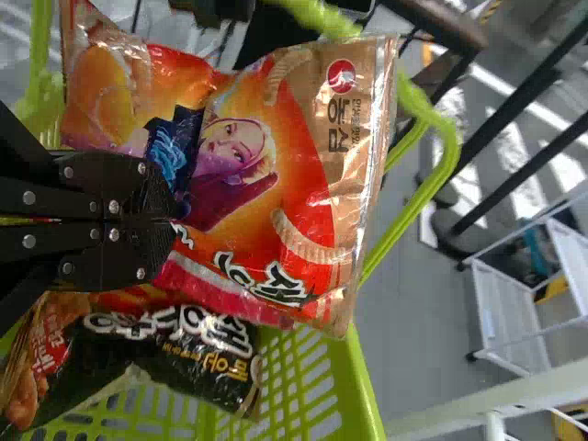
Tell me the distance from the camera to the point at (464,111).
(A) 160 centimeters
(B) 339 centimeters

(B) 339 centimeters

does the point at (118,255) sit further than 9 centimeters away from the lens
(A) Yes
(B) No

(A) Yes

Which one is more distant from the lens: the point at (495,163) or the point at (518,288)?
(A) the point at (518,288)
(B) the point at (495,163)

(B) the point at (495,163)

